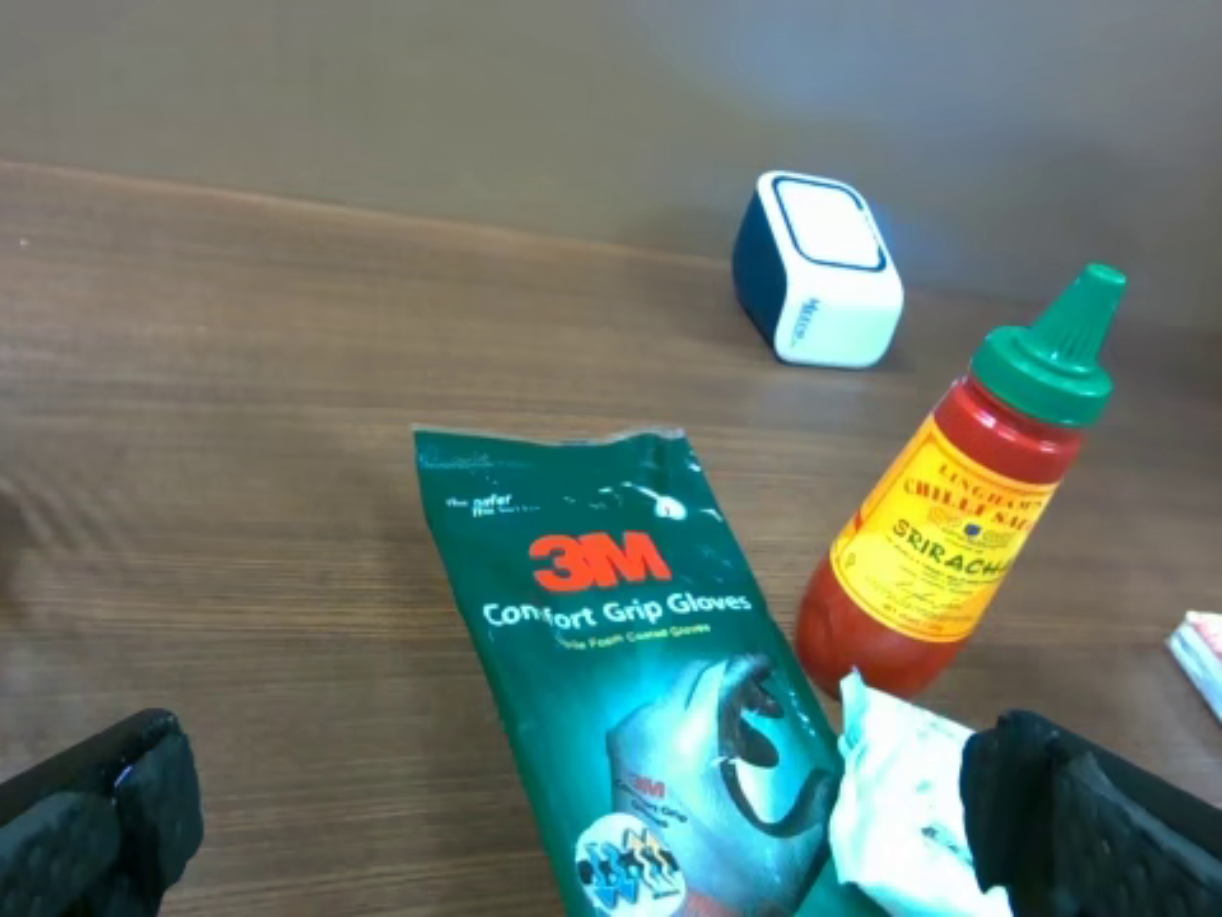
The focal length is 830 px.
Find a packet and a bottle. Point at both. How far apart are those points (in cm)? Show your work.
Packet: pixel (660, 714), depth: about 28.2 cm
Bottle: pixel (910, 574), depth: about 30.0 cm
Difference in the image plane: about 10.3 cm
Depth difference = 30.0 - 28.2 = 1.8 cm
Straight-line distance = sqrt(difference in the image plane^2 + depth difference^2) = sqrt(10.3^2 + 1.8^2) = 10.5 cm
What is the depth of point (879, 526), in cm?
31.0
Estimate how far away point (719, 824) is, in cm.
25.4
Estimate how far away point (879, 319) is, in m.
0.541
